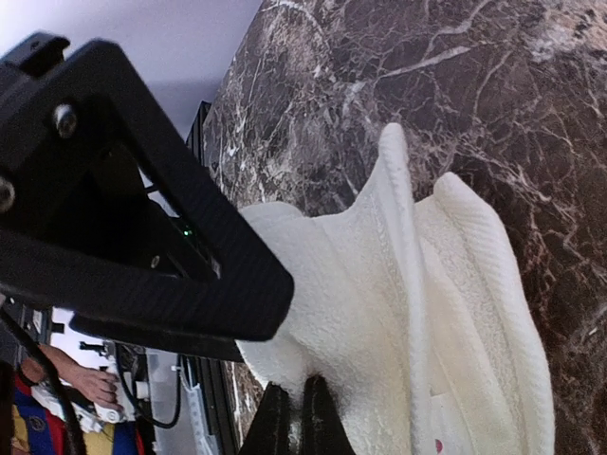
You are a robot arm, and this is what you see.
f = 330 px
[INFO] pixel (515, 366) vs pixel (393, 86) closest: pixel (515, 366)
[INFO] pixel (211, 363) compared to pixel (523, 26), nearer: pixel (523, 26)
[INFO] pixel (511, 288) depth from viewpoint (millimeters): 69
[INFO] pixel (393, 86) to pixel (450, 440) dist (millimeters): 129
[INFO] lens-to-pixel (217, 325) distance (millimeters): 61
